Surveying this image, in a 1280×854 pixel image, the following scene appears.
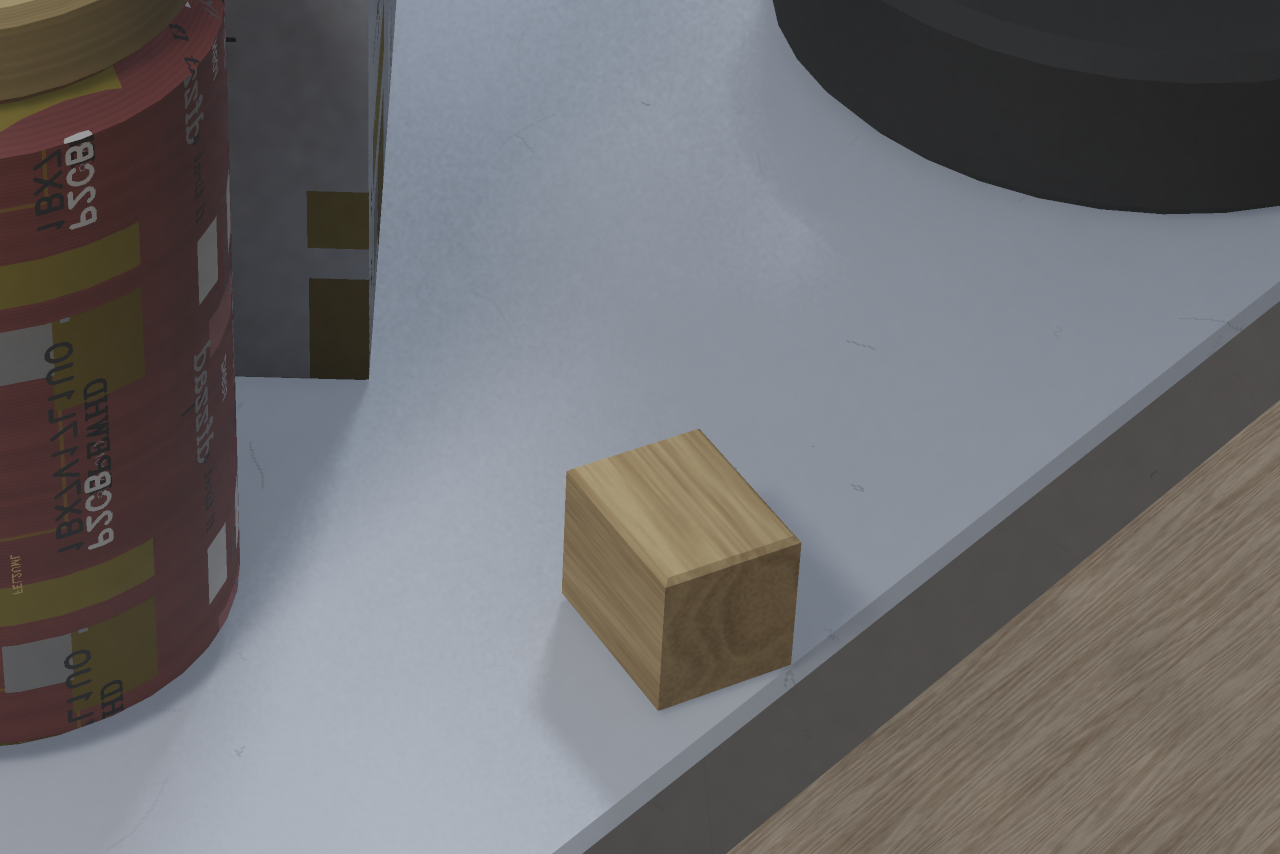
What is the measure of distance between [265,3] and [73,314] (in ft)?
0.311

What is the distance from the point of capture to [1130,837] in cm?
191.9

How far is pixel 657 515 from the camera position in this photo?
61.1 cm

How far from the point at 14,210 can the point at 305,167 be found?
117 mm

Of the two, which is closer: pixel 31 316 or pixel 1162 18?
pixel 31 316

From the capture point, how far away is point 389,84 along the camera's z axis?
74.3 cm

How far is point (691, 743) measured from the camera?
61.1 cm

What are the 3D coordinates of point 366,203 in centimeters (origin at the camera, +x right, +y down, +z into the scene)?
(-4.5, -3.7, 65.5)

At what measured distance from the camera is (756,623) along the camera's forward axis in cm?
61.4

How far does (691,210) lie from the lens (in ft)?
2.366

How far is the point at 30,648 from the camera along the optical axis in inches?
23.06

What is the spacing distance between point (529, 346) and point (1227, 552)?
1442mm

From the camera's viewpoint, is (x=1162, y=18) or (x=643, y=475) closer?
(x=643, y=475)

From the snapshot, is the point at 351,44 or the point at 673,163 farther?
the point at 673,163

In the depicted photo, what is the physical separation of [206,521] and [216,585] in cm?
1.5

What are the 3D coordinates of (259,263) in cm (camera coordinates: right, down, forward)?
(-6.3, -2.7, 66.2)

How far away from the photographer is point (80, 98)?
538mm
